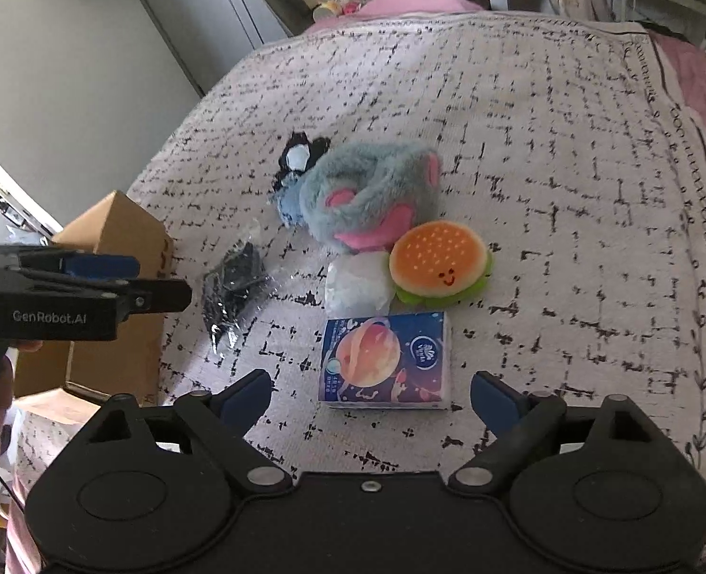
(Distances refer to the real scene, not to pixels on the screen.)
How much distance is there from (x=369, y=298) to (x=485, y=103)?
0.785 ft

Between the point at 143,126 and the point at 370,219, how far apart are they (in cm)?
157.6

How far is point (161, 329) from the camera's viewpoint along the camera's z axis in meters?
0.308

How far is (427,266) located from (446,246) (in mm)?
17

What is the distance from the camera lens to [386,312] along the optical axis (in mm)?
213

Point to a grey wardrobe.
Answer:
(76, 94)

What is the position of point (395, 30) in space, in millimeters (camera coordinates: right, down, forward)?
(64, -419, 467)

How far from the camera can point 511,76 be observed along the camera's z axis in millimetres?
314

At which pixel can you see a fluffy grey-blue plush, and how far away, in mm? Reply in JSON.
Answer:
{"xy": [371, 194], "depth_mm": 204}

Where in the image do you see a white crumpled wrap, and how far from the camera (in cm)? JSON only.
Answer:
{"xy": [358, 284], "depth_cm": 21.7}

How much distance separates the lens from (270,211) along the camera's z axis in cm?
33.2

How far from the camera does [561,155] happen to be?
9.63 inches

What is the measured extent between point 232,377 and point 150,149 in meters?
1.526

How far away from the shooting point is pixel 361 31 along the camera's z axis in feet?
1.616

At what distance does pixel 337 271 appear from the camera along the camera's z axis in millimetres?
226

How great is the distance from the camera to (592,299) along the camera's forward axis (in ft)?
0.618

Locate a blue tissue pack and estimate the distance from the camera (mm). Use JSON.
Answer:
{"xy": [385, 358], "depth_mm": 188}

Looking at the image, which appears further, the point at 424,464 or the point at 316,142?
the point at 316,142

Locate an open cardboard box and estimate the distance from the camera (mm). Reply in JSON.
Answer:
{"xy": [122, 367], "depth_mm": 243}

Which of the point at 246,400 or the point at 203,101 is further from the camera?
the point at 203,101

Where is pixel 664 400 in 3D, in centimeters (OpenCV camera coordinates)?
(18.6, 6.8, 14.3)

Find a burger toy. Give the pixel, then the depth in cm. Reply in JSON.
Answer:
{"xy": [439, 263], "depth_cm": 20.0}

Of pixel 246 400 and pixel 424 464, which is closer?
pixel 246 400
